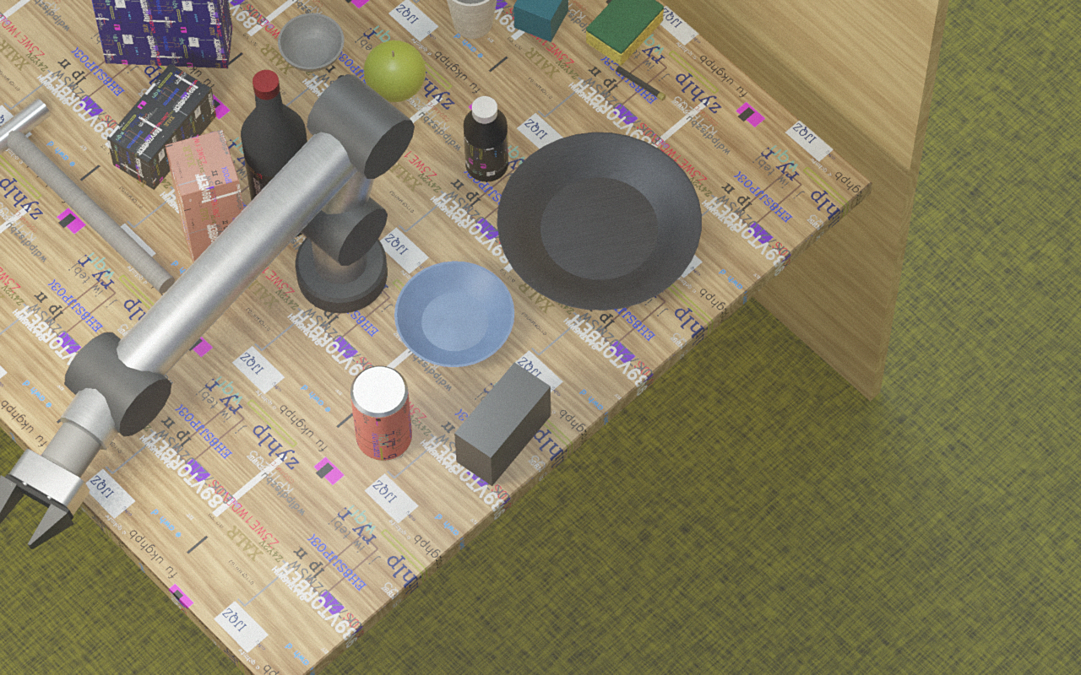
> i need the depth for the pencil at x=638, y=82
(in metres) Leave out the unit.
4.3
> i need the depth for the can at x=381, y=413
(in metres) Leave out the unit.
4.0
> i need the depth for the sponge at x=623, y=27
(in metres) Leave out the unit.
4.3
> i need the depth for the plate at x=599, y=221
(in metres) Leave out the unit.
4.2
